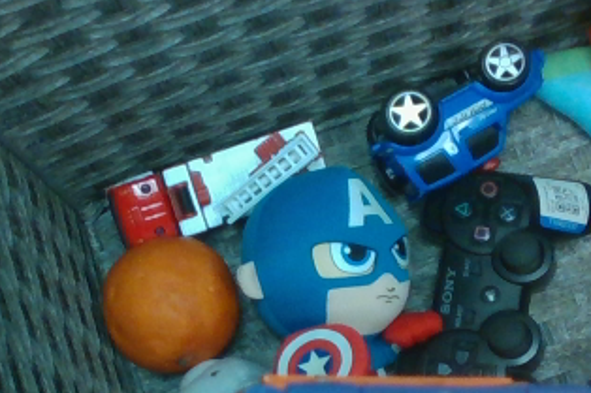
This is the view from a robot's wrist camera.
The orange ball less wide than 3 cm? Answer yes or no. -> no
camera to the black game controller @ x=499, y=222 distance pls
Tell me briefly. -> From the lens, the black game controller @ x=499, y=222 is about 35 cm away.
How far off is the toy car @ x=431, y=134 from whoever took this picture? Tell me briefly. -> The toy car @ x=431, y=134 appears at a camera distance of 35 cm.
